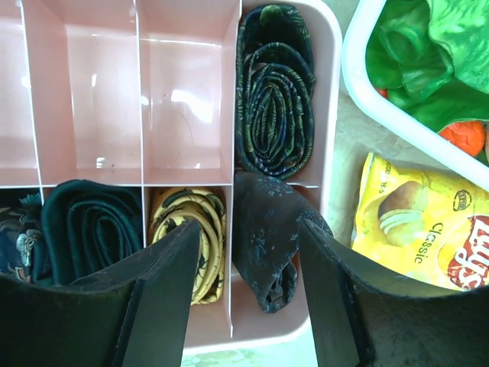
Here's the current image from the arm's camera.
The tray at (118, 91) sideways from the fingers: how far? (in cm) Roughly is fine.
10 centimetres to the left
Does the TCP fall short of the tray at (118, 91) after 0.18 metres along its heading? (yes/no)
no
